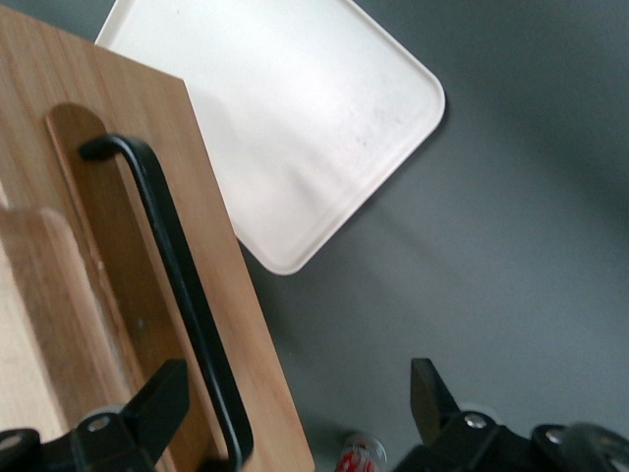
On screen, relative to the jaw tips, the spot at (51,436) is lower.
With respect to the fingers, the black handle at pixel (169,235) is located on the left.
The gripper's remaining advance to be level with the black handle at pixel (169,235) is 24 mm.
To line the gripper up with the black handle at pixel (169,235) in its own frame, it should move 59 mm to the left and 51 mm up.
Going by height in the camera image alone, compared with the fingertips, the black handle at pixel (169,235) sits higher.
